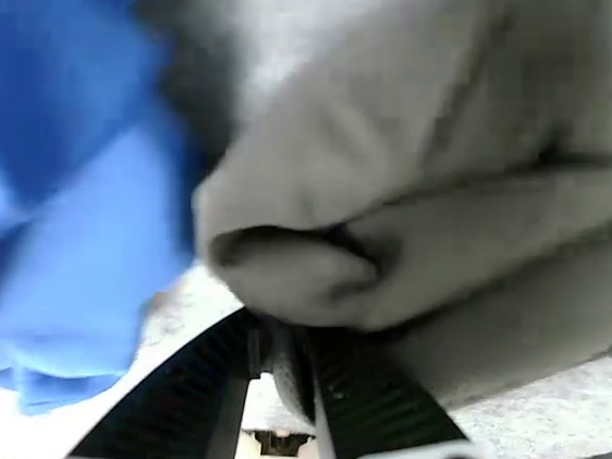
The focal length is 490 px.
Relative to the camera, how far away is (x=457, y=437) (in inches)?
3.25

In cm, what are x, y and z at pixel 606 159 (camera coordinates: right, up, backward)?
(6.5, 1.5, -11.0)

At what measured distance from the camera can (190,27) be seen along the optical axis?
0.096 m

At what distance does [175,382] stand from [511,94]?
0.087 m

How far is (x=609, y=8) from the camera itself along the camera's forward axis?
89mm

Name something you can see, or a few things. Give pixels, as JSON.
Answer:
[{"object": "blue shirt", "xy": [62, 195]}]

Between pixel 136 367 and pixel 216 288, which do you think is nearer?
pixel 216 288

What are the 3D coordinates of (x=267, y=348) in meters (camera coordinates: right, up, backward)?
(-0.010, -0.029, -0.123)

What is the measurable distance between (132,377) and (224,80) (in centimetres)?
15.0

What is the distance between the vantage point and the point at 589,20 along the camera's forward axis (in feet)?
0.295

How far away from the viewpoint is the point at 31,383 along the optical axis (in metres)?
0.146

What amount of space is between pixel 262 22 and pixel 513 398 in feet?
0.668

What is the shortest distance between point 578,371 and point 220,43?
7.76 inches

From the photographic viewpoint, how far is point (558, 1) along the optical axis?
87mm

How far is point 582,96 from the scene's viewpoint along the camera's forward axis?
0.101 meters

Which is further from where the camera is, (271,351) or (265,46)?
(271,351)

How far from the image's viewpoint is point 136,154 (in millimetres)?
96

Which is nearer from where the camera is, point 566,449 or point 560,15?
point 560,15
